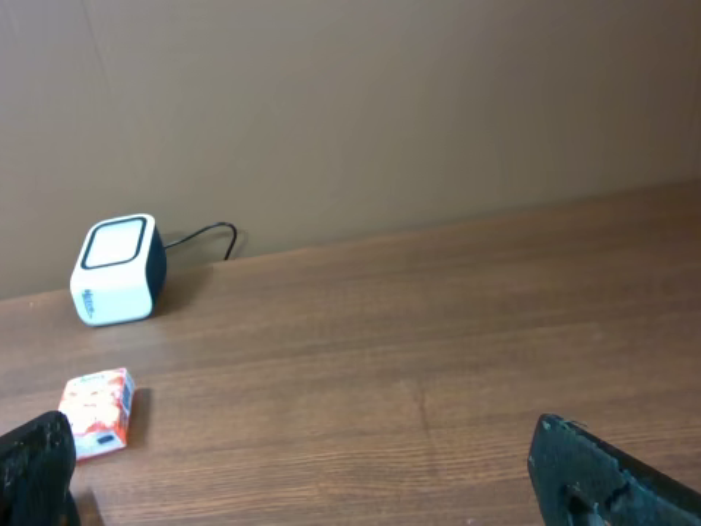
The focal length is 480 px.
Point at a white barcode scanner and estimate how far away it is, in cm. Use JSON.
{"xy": [117, 279], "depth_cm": 52.1}
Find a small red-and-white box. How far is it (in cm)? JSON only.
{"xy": [100, 392], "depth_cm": 38.1}
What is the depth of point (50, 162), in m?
0.605
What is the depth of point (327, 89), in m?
0.562
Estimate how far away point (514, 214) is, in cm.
62.5
